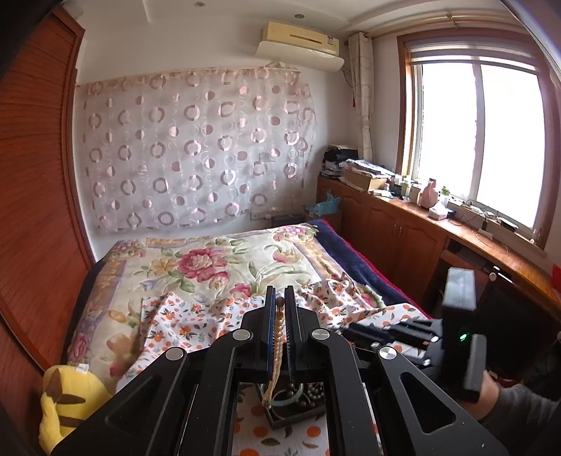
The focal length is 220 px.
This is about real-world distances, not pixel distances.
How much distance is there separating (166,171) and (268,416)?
76.62 inches

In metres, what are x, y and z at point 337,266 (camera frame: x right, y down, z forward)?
(0.307, 0.148, 1.124)

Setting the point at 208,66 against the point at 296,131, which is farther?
the point at 296,131

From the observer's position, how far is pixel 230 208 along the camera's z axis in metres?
2.065

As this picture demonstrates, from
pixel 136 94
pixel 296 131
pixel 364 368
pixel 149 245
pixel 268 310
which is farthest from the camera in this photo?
pixel 296 131

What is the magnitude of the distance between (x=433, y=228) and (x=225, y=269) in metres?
1.282

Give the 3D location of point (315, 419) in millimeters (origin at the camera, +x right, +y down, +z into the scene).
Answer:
(55, 278, 242)

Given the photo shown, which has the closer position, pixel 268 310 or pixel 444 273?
pixel 268 310

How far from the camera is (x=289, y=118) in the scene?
1.863m

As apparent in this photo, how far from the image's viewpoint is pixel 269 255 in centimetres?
118.2

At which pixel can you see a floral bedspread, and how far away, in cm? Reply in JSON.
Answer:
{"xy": [217, 259], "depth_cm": 112.0}

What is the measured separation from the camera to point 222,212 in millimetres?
2050

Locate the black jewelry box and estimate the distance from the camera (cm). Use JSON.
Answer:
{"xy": [290, 407], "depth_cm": 25.0}

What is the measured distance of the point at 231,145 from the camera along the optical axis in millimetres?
1799

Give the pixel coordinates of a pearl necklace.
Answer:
[275,354]

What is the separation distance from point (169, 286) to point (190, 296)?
0.128m

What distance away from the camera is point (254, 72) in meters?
1.549

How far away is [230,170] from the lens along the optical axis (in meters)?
1.904

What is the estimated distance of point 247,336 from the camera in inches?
3.06

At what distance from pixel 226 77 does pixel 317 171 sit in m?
1.366

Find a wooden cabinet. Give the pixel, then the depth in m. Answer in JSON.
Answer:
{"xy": [403, 231], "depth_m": 1.382}
